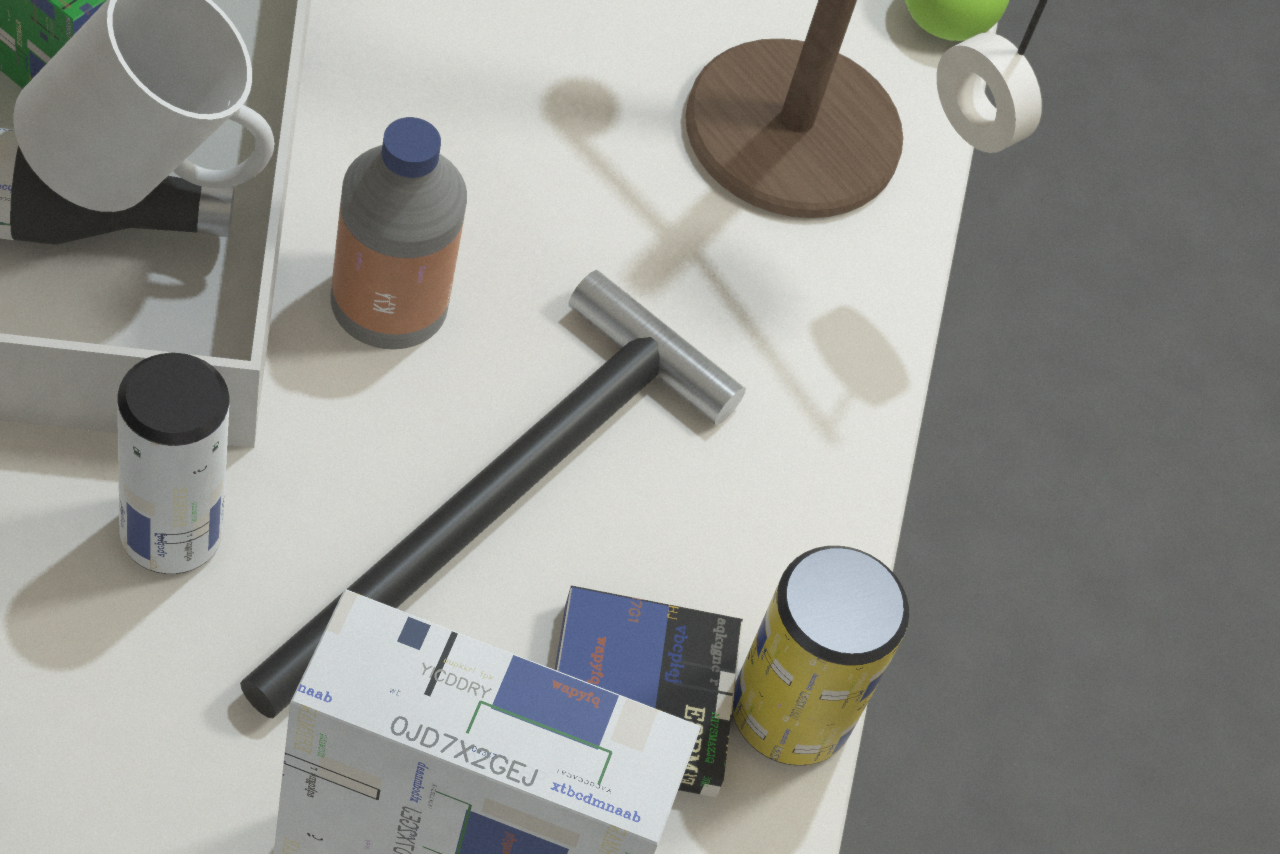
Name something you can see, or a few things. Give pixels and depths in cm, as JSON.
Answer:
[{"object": "bottle", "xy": [398, 238], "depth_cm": 130.6}]

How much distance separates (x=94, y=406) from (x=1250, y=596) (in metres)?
1.25

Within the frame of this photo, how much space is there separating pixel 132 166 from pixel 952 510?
43.15 inches

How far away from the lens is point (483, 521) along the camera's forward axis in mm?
1318

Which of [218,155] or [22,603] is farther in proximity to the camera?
[218,155]

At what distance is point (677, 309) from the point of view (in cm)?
143.8

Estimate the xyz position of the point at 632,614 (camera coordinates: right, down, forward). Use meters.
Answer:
(-0.004, 0.098, 1.298)

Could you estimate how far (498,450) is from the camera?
1.37m

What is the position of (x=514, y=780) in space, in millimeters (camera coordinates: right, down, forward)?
(-52, 145, 1023)

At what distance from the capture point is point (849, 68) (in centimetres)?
154.4

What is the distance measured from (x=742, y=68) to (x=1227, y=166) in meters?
1.11

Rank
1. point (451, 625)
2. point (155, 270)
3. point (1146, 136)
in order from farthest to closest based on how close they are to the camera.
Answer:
1. point (1146, 136)
2. point (155, 270)
3. point (451, 625)

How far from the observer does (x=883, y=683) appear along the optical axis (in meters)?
2.12

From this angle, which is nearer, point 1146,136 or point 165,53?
point 165,53

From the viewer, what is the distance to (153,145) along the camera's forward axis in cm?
128.3

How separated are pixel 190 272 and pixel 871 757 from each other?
2.930 feet

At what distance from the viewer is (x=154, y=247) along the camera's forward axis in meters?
1.40

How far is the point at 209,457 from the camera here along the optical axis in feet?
3.96
